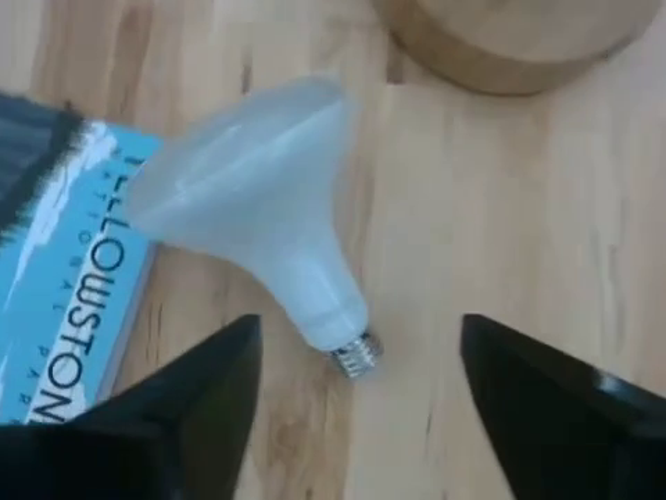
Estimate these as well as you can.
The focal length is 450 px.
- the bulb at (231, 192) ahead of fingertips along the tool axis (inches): 1.3
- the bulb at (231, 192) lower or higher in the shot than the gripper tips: higher
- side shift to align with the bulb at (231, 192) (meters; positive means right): -0.037
